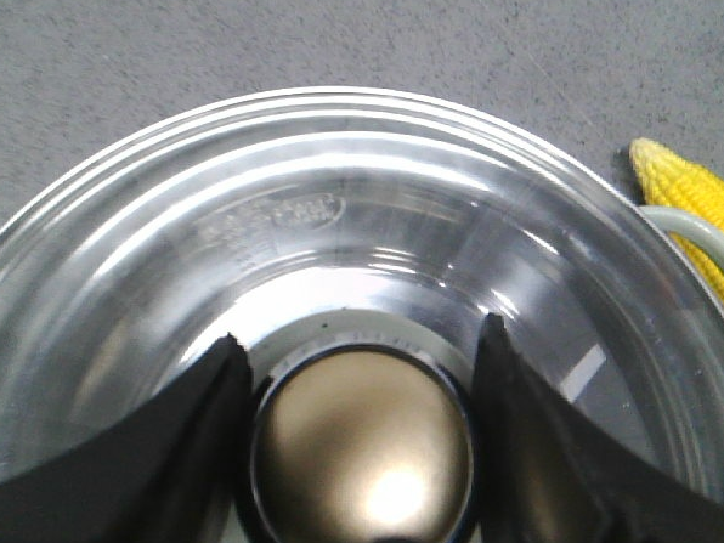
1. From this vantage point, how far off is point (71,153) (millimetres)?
Approx. 370 mm.
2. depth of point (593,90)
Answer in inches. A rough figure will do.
Approx. 15 in.
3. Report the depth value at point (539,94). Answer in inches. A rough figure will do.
Approx. 15 in.
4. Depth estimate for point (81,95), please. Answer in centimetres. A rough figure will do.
Approx. 39 cm.
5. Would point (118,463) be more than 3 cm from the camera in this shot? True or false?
True.
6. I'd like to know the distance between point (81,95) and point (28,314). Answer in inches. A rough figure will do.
Approx. 11 in.
